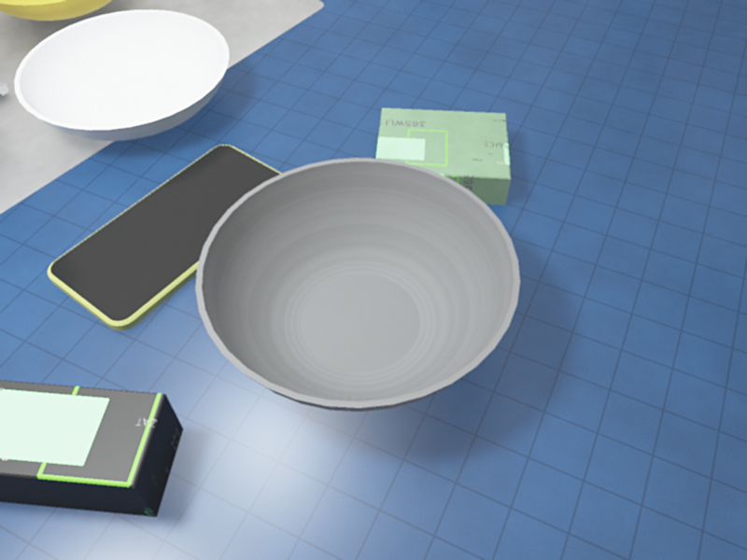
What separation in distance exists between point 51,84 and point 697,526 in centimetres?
51.6

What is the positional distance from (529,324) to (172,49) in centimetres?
36.8

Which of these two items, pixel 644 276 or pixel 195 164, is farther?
pixel 195 164

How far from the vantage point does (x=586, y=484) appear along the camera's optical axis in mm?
320

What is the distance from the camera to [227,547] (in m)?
0.302

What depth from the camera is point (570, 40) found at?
1.863 feet

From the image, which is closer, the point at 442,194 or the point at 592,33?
the point at 442,194

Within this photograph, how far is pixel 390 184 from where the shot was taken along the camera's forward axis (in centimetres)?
39.4

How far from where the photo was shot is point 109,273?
0.396 m

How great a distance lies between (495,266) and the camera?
355 millimetres

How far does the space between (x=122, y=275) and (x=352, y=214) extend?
143mm

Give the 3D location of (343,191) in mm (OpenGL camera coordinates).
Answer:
(-18, 53, -397)

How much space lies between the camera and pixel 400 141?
17.54 inches

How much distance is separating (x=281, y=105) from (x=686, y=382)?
0.346 metres

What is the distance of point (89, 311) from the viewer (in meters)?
0.385

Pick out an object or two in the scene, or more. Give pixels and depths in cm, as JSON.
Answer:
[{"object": "phone", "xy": [156, 239], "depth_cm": 41.3}, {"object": "box", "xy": [451, 147], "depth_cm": 44.1}]

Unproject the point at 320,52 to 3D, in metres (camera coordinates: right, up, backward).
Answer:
(-0.045, 0.193, -0.558)

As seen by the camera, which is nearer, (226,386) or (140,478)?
(140,478)
